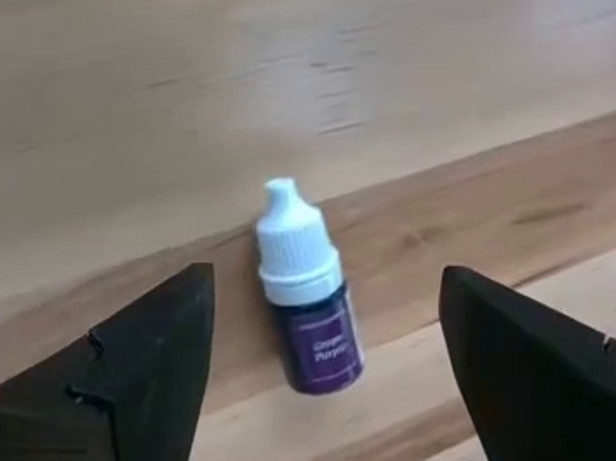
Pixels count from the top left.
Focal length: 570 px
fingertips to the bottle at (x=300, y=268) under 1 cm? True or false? false
